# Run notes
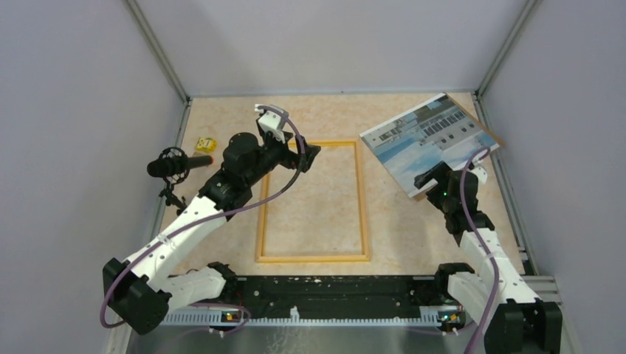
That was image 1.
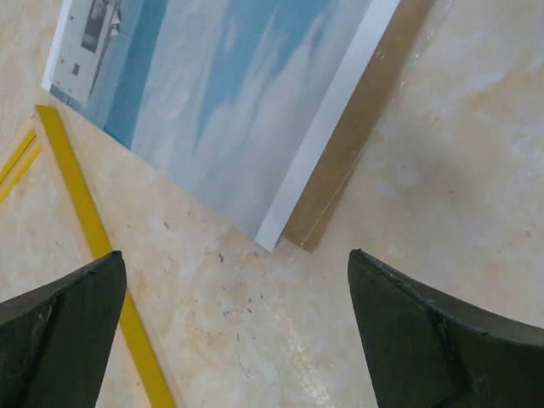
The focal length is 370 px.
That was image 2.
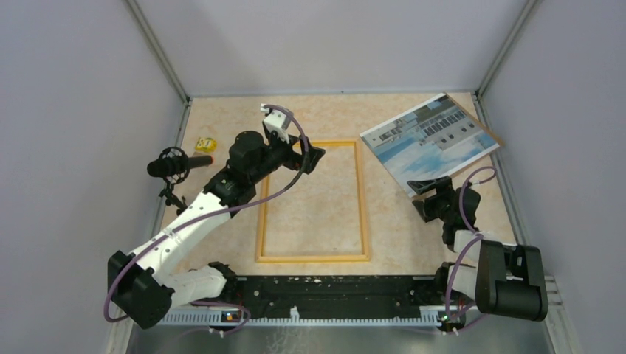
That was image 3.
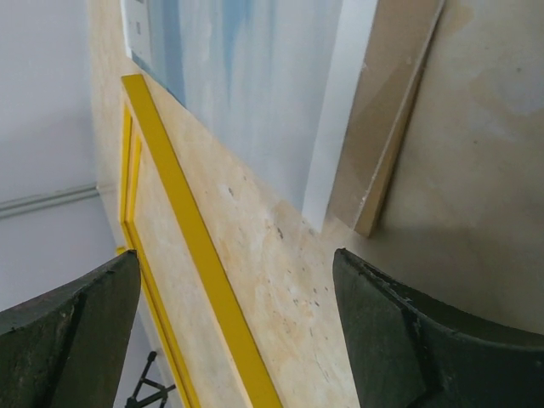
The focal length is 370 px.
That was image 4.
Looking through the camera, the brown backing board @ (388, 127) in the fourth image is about 12.0 cm away.
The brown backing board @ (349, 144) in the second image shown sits 20.9 cm from the camera.
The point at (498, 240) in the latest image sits 10.4 cm from the camera.
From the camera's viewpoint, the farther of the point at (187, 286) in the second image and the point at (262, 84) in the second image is the point at (187, 286) in the second image.
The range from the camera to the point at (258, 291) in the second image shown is 24.5 cm.
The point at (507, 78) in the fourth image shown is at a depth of 9.2 cm.
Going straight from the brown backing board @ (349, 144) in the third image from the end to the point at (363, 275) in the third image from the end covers 9.7 cm.
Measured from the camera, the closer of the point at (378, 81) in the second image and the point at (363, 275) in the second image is the point at (363, 275) in the second image.
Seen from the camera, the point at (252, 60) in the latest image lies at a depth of 17.4 cm.
